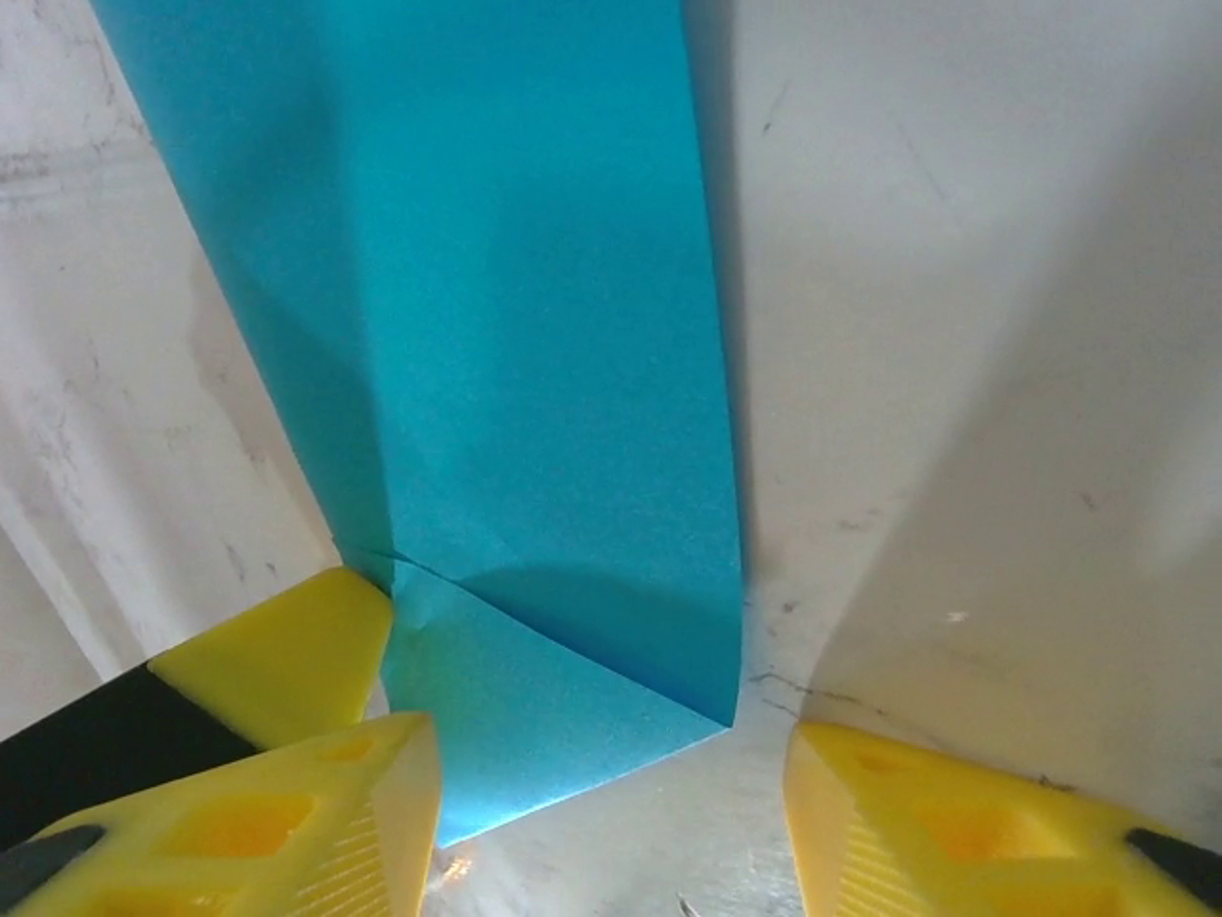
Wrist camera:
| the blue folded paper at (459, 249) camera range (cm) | 9 |
